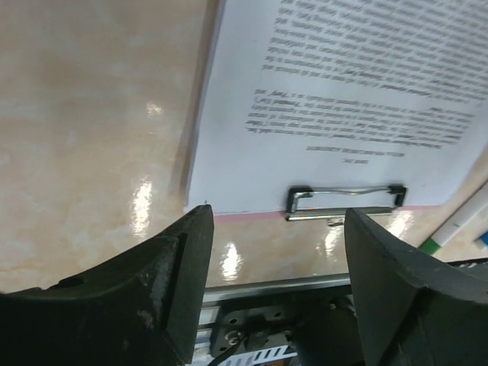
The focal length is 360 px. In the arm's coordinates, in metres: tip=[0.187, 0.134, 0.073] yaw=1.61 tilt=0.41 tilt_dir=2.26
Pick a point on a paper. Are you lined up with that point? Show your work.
Paper: pixel (372, 65)
Where the gripper would land: (239, 142)
Gap right in the image ≈ 0.076 m
Gap up in the image ≈ 0.035 m
Image right, in the arm's axes = (cos(yaw), sin(yaw)) = (cos(1.61), sin(1.61)) = (-0.039, 0.999)
Image up, in the arm's axes = (-sin(yaw), cos(yaw)) = (-0.999, -0.039)
Move = gap right · image right + gap up · image up = 0.076 · (-0.039, 0.999) + 0.035 · (-0.999, -0.039) = (-0.038, 0.075) m
Goal = tip + move = (0.187, 0.134) + (-0.038, 0.075) = (0.149, 0.209) m
Length of the move = √((-0.038)² + 0.075²) = 0.084 m
Lined up (within 0.02 m)? 0.084 ≥ 0.02, so no
